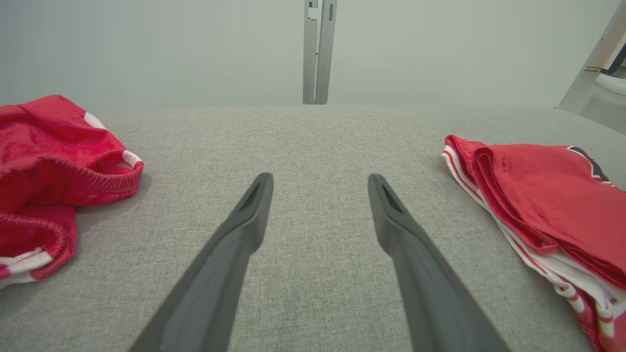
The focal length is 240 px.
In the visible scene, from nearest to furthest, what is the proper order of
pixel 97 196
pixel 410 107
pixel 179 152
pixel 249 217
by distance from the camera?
pixel 249 217
pixel 97 196
pixel 179 152
pixel 410 107

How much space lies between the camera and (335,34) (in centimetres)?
63.2

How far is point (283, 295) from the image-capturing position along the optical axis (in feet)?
0.509

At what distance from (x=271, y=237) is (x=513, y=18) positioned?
928mm

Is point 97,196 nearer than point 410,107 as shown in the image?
Yes

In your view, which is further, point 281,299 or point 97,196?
point 97,196

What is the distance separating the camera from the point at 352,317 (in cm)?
14.8

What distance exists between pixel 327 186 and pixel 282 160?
0.203 ft

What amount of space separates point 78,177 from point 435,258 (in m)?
0.232

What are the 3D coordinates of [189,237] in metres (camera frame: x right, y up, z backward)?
(-0.095, -0.055, -0.183)

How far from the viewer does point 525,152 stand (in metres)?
0.221

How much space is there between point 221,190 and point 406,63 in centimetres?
69.3

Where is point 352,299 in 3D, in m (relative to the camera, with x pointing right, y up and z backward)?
(0.027, -0.087, -0.155)

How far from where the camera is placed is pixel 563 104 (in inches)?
34.66

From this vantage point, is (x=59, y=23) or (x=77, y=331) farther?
(x=59, y=23)

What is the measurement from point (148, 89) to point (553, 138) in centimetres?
89.2

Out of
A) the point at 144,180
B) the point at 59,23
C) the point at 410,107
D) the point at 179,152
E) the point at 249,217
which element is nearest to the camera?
the point at 249,217

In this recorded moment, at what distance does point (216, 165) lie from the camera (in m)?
0.253

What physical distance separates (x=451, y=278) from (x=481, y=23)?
876 mm

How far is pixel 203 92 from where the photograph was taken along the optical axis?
67.1 centimetres

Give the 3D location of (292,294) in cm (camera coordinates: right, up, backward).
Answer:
(-1.3, -8.4, -15.6)

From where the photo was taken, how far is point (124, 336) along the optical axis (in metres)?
0.132

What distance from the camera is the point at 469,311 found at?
54mm
